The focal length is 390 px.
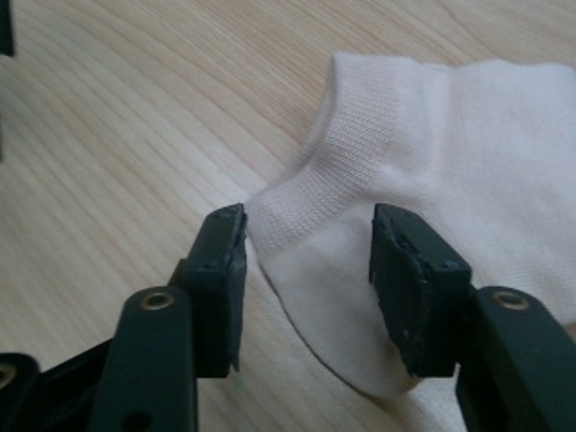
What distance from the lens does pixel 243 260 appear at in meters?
0.090

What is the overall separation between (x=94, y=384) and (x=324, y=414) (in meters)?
0.060

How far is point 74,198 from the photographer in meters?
0.131

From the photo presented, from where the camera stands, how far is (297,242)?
0.117 m

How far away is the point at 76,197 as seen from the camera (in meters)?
0.131

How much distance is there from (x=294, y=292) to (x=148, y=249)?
48mm

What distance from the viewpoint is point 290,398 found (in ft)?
0.334

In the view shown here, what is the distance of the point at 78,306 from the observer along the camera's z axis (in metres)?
0.114

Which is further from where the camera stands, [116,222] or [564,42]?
[564,42]

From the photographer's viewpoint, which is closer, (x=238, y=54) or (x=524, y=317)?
(x=524, y=317)

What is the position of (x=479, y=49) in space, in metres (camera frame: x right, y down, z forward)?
(0.076, -0.066, 0.157)

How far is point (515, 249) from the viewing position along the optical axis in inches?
3.71

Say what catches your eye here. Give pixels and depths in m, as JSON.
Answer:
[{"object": "pale cream sock", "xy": [474, 170], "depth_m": 0.107}]

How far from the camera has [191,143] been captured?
0.458ft

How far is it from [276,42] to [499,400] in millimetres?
147

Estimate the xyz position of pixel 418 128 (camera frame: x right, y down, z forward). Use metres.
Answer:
(0.037, -0.025, 0.112)

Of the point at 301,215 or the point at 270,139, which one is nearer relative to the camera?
the point at 301,215

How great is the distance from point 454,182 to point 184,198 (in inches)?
3.25
